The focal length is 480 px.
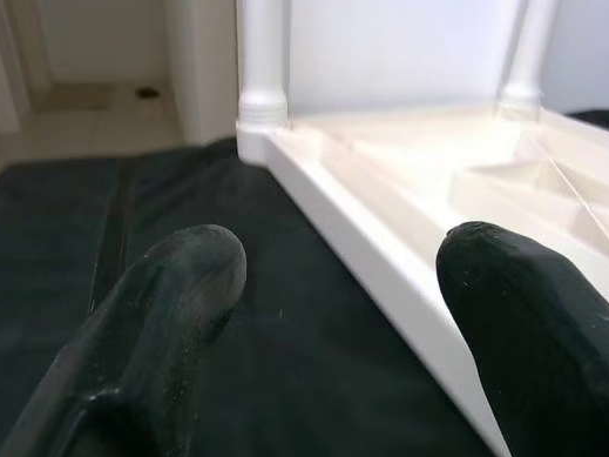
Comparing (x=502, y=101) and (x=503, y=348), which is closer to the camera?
(x=503, y=348)

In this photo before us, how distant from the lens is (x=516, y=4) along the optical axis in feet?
1.76

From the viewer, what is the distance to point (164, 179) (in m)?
0.48

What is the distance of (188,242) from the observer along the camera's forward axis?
0.09m

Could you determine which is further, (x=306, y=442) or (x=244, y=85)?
(x=244, y=85)

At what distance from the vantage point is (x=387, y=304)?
0.31 m

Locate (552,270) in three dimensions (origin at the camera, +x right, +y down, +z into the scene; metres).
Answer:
(0.038, 0.006, 0.074)

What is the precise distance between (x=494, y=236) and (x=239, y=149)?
0.46m

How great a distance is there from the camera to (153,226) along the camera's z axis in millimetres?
409

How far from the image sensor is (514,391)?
75mm

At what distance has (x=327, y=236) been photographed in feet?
1.24

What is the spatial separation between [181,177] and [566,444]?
1.508ft

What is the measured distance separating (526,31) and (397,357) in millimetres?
453

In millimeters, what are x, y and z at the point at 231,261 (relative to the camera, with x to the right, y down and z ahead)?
(-14, 6, 89)

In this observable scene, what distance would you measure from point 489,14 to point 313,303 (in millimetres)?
412

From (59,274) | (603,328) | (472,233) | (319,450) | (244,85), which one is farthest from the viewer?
(244,85)

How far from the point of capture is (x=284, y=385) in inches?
10.38

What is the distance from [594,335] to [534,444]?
0.02 m

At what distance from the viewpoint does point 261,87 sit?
48.8 centimetres

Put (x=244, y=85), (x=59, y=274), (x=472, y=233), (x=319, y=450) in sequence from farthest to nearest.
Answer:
(x=244, y=85), (x=59, y=274), (x=319, y=450), (x=472, y=233)

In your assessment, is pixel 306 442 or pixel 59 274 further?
pixel 59 274

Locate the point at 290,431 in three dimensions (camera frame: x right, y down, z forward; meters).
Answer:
(-0.007, 0.099, 0.239)

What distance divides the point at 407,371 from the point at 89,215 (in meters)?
0.32
